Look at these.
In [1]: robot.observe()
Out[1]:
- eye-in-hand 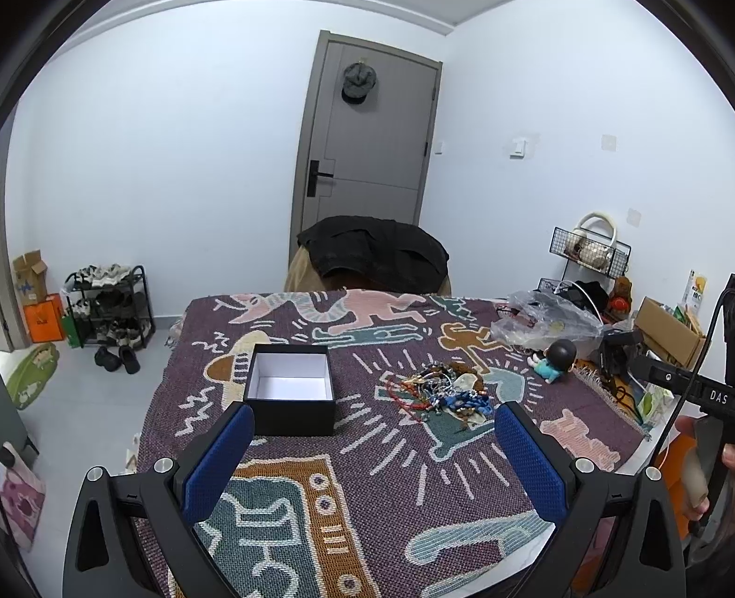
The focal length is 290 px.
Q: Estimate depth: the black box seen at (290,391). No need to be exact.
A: approximately 38 cm
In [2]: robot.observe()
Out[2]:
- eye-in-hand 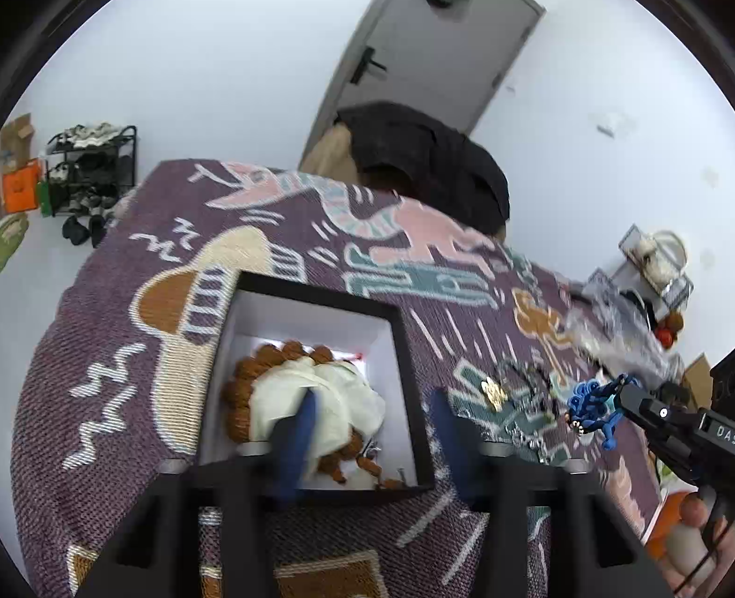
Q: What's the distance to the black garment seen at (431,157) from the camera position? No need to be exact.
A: approximately 59 cm
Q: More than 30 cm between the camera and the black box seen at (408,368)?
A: no
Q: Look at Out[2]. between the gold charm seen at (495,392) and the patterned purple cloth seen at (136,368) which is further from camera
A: the gold charm
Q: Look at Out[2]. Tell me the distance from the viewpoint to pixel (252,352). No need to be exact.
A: approximately 18 cm
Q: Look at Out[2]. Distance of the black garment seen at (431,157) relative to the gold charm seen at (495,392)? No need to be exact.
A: approximately 53 cm
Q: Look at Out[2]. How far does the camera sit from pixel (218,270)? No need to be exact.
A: approximately 22 cm
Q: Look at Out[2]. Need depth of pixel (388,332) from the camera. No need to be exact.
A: approximately 19 cm
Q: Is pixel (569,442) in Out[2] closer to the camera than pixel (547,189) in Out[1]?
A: yes
